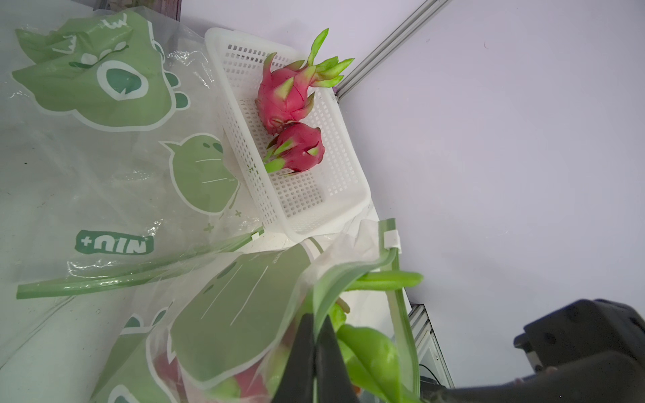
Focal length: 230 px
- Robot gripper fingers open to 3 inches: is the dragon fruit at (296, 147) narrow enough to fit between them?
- No
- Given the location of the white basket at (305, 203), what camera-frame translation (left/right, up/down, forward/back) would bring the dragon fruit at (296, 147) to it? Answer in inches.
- Right: 1 inch, down: 4 inches, forward: 3 inches
